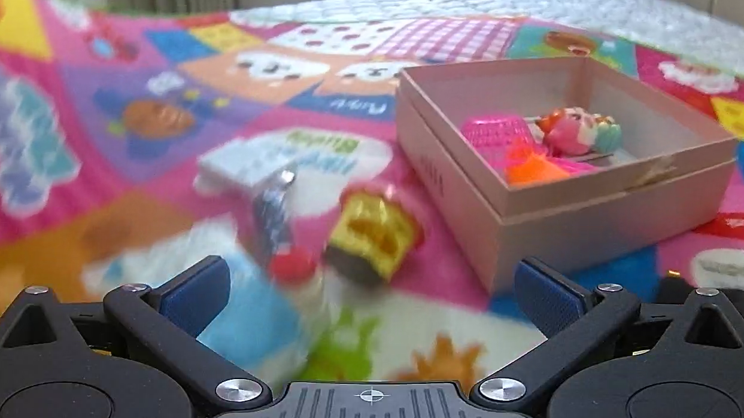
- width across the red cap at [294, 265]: 0.023m
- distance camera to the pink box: 0.225m
